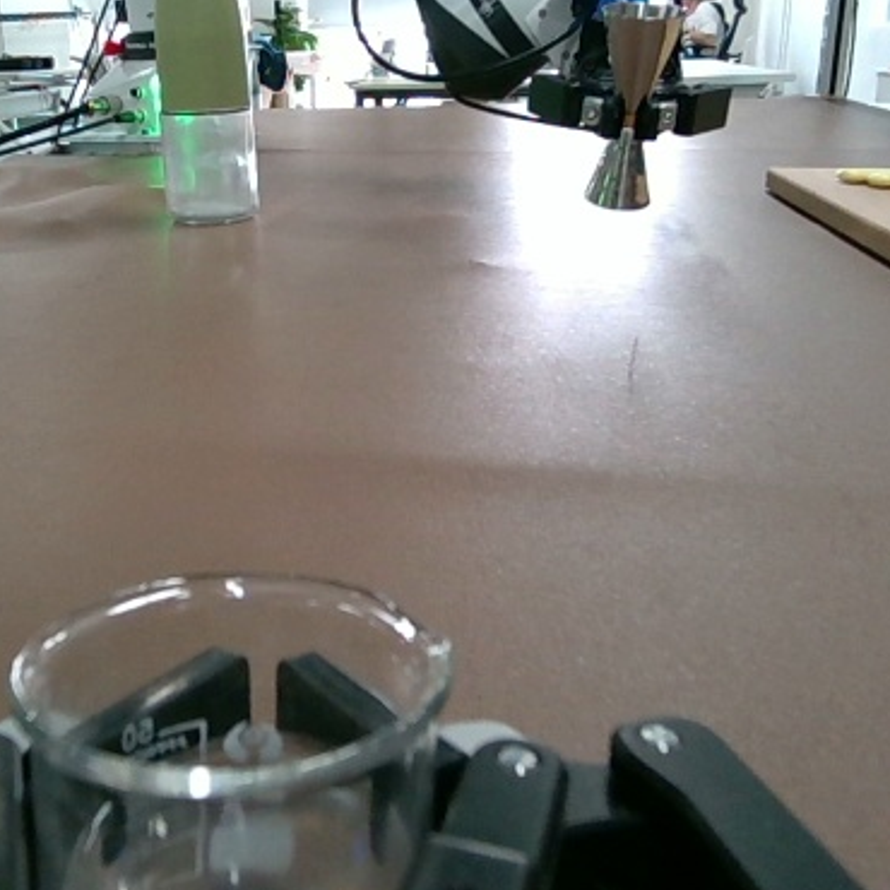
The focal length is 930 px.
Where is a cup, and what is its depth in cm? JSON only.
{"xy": [229, 727], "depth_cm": 13.2}
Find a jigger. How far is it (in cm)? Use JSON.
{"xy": [643, 30], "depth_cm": 54.8}
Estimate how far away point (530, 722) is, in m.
0.183
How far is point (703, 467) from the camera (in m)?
0.286
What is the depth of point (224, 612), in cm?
15.7
